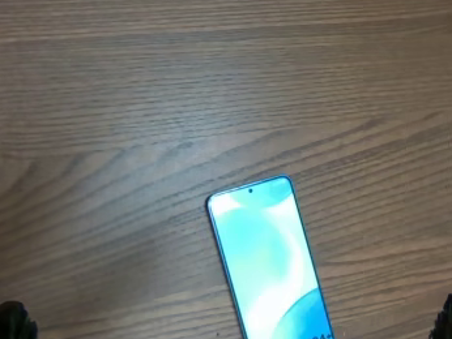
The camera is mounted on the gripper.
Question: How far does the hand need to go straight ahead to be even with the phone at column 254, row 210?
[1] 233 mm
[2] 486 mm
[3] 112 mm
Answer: [1]

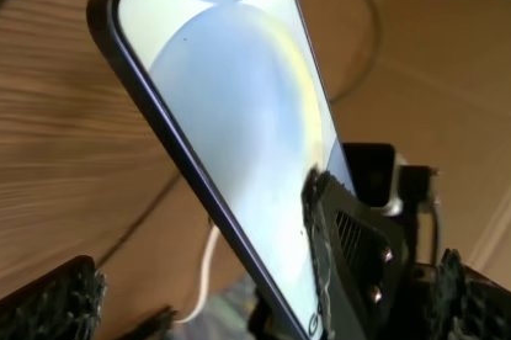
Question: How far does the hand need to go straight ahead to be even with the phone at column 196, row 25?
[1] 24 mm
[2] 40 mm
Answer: [2]

